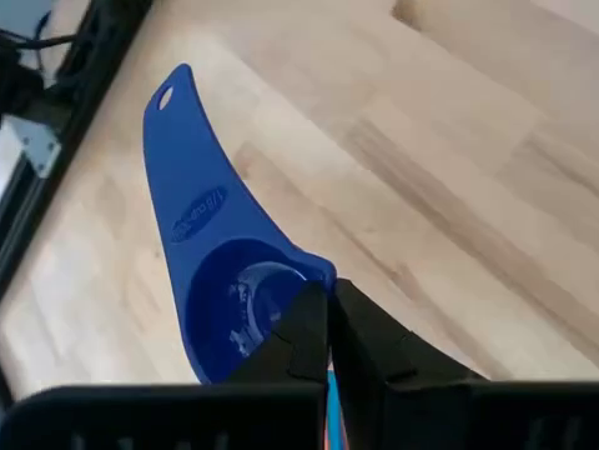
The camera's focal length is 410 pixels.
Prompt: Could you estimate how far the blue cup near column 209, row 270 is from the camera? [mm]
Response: The blue cup near column 209, row 270 sits about 129 mm away.

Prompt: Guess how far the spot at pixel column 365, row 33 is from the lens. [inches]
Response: 11.9 in from the camera.

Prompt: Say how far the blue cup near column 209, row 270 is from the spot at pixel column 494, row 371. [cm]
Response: 20.3 cm

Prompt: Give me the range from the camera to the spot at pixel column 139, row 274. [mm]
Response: About 419 mm from the camera.

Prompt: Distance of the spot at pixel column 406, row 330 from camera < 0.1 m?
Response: Yes

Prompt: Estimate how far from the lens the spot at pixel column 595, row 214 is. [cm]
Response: 22.5 cm.

